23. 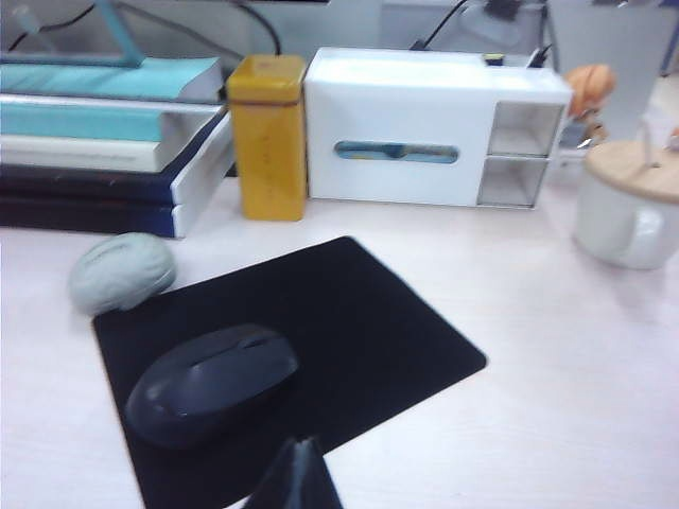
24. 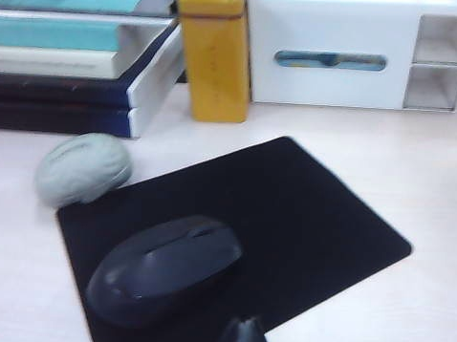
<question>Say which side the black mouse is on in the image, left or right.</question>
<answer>Left</answer>
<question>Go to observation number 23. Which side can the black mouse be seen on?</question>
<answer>Left</answer>
